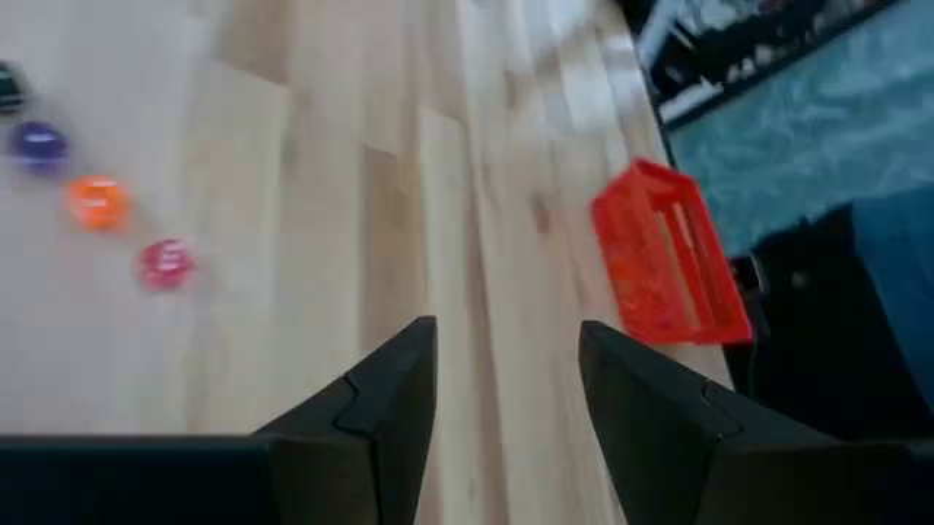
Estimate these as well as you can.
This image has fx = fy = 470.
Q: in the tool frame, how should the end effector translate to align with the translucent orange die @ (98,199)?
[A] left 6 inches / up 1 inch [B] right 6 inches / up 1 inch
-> A
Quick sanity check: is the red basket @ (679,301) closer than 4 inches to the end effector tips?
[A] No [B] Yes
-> A
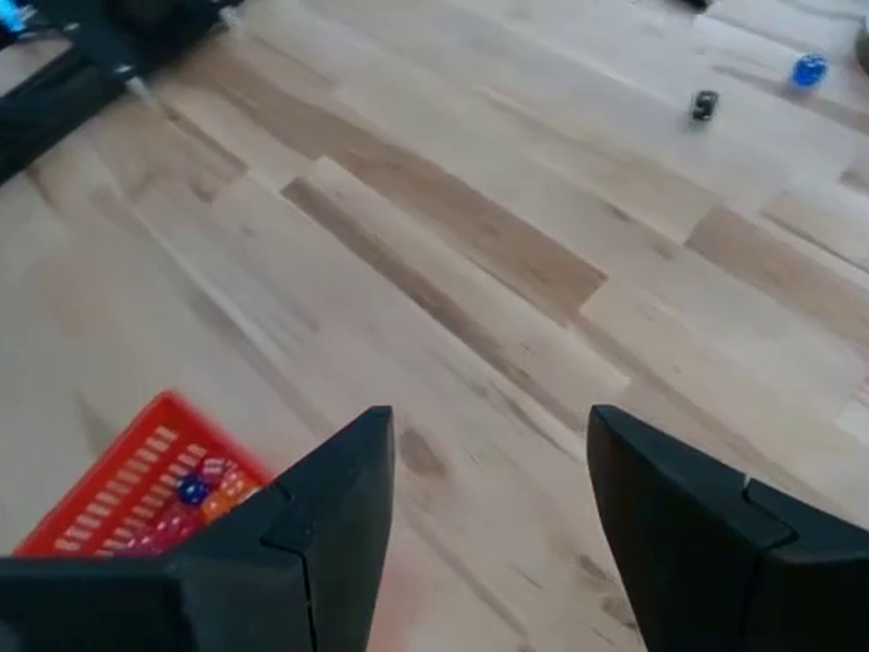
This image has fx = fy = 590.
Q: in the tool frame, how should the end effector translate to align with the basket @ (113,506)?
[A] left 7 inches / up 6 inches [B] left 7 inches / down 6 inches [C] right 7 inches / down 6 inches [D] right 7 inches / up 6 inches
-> B
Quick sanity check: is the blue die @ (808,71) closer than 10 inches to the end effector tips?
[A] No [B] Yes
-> A
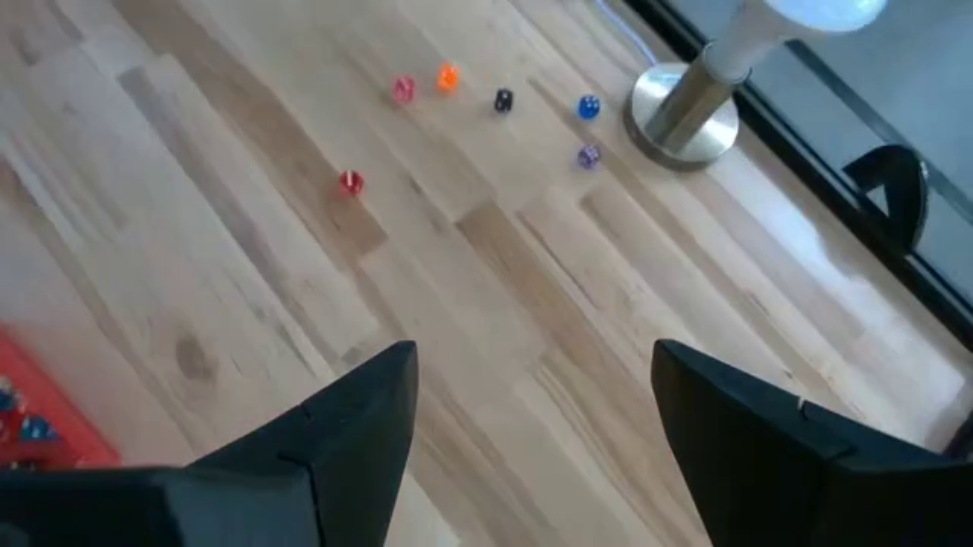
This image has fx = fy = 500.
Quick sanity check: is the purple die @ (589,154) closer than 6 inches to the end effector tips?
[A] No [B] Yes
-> A
